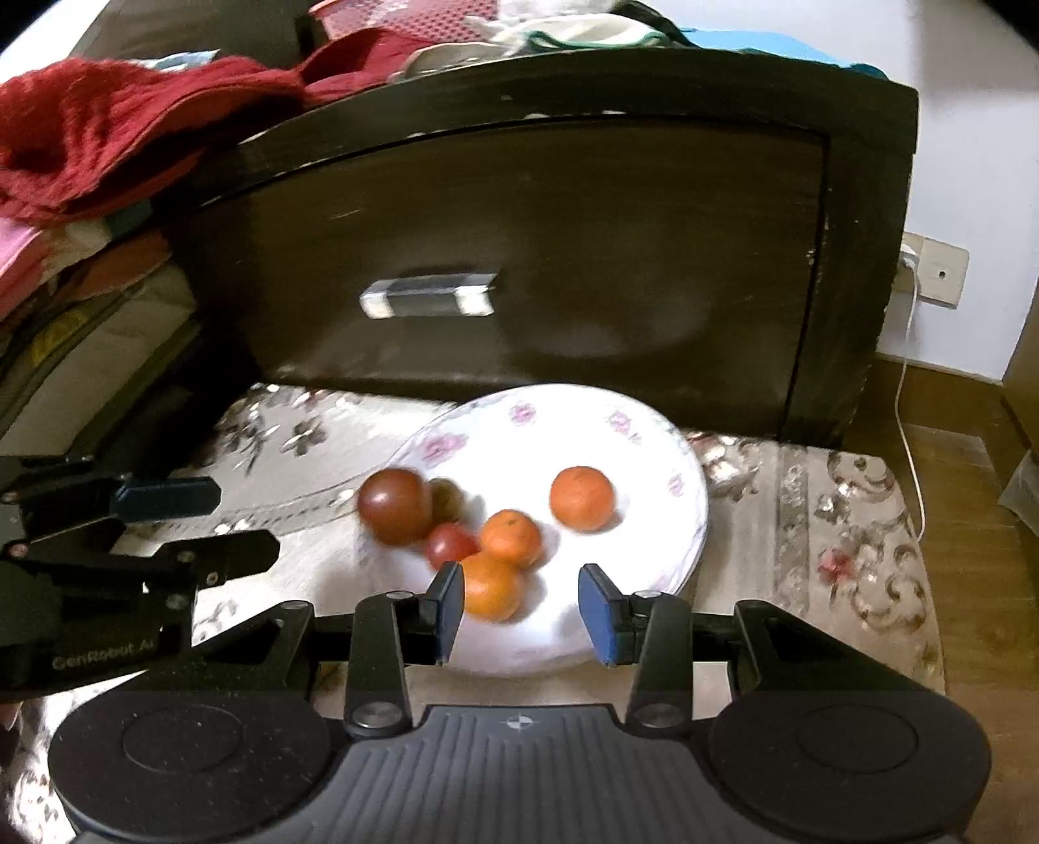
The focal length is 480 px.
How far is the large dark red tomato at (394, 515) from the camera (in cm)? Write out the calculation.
True span ≈ 3.9 cm
Endpoints: (394, 468), (394, 545)
Apparent span = 545 - 468 = 77 px
Distance from the camera = focal length · true span / apparent span = 480 · 3.9 / 77 = 24.3 cm
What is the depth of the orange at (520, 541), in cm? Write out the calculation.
True span ≈ 3.1 cm
Endpoints: (485, 523), (542, 552)
Apparent span = √((542 - 485)² + (552 - 523)²) = 64 px
Distance from the camera = focal length · true span / apparent span = 480 · 3.1 / 64 = 23.2 cm
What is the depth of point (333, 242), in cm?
28.3
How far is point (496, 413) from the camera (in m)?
0.301
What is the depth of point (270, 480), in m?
0.332
